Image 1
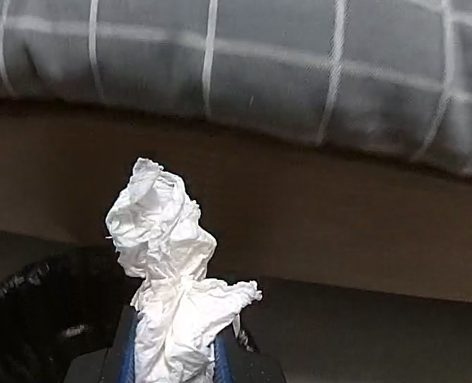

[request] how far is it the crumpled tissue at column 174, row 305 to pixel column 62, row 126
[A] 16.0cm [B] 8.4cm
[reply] A
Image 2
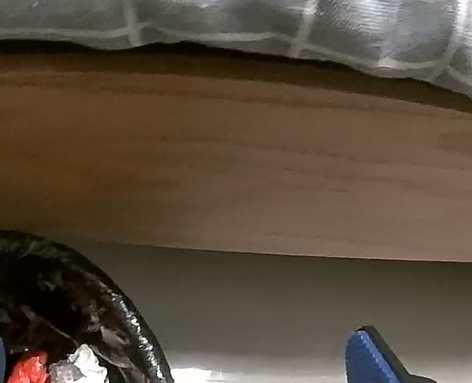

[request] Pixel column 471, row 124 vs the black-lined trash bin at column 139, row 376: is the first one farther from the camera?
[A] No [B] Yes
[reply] A
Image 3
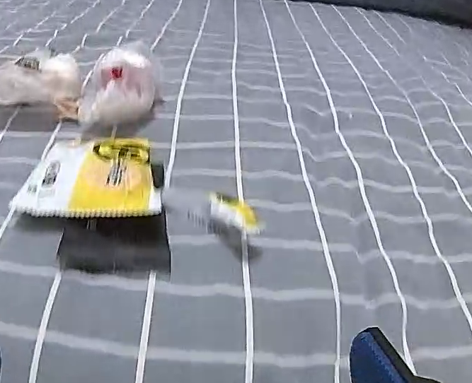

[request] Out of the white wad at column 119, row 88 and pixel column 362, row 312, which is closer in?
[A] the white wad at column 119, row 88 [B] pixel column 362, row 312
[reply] B
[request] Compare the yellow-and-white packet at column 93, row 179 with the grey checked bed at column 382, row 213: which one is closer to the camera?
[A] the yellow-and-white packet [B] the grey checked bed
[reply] A
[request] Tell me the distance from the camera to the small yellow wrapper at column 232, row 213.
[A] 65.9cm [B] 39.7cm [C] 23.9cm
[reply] C
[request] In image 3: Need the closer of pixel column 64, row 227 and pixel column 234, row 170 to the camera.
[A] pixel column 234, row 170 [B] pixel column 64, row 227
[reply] B
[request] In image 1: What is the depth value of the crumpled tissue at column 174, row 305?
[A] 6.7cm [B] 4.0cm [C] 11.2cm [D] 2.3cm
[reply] C
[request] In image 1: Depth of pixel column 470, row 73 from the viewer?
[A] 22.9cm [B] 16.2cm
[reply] B
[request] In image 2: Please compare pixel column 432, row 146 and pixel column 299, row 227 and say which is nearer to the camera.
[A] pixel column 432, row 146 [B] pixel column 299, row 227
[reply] A
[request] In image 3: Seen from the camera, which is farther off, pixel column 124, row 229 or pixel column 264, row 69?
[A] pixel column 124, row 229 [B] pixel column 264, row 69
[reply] B
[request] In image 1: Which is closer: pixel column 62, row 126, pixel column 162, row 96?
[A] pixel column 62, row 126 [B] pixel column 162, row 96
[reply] B
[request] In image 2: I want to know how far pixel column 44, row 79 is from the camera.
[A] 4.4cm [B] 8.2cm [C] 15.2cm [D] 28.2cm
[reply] C
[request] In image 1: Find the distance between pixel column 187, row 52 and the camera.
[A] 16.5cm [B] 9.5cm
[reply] A
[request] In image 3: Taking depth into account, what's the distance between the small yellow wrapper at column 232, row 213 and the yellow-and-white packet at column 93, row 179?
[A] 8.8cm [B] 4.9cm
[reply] A
